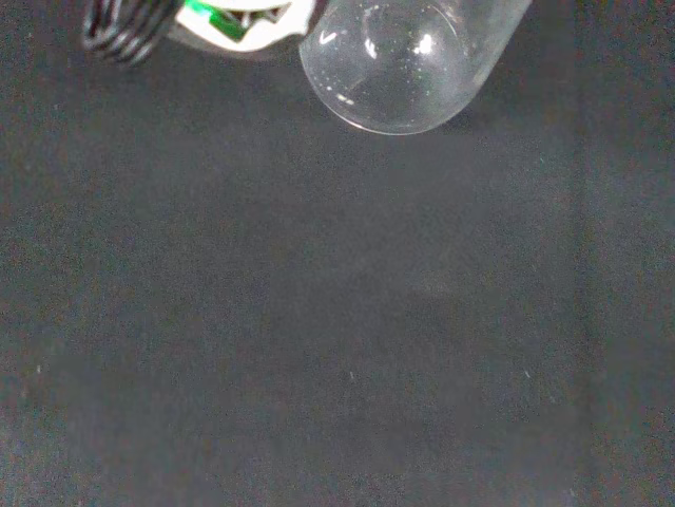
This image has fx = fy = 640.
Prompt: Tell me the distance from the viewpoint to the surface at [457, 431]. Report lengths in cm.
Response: The depth is 19.8 cm.

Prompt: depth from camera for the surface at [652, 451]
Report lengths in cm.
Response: The depth is 20.3 cm.

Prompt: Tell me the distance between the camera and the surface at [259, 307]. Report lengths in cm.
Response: About 20.3 cm from the camera.

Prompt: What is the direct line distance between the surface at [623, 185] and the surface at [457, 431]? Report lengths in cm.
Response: Approximately 10.5 cm.

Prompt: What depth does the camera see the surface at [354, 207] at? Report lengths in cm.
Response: The depth is 21.6 cm.

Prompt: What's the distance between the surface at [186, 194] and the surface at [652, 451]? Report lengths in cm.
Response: Roughly 16.9 cm in a straight line.

